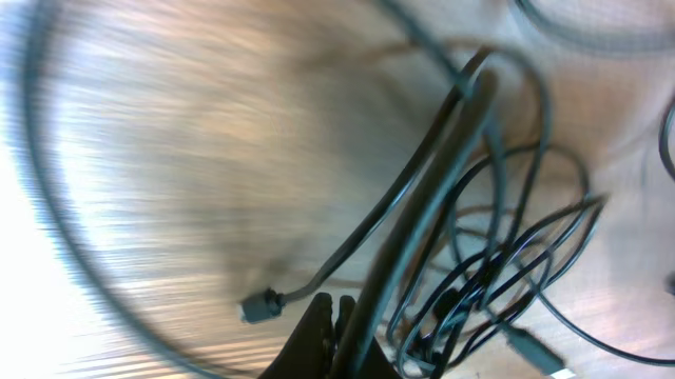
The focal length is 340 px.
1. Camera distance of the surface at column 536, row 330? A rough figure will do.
25 centimetres
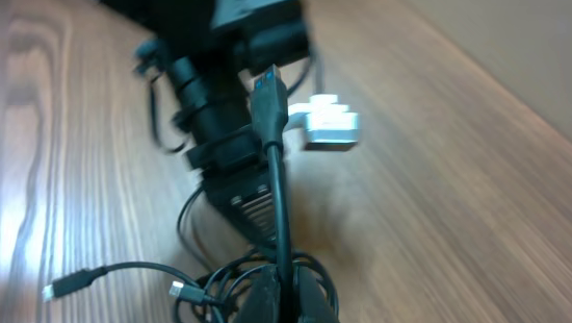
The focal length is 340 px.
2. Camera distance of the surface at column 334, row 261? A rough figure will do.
33 centimetres
